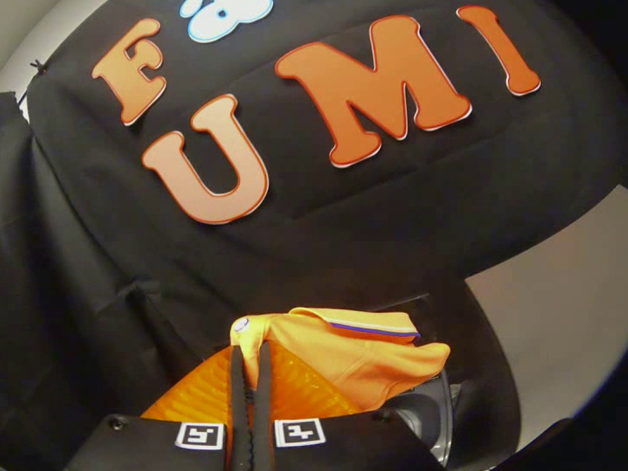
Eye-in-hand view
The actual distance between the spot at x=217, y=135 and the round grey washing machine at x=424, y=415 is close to 813 mm.
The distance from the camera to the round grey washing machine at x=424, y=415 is 381 mm.
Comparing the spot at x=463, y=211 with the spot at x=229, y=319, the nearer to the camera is the spot at x=463, y=211.
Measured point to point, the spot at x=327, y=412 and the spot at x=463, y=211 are 674 mm apart.
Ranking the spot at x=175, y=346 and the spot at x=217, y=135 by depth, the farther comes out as the spot at x=175, y=346.
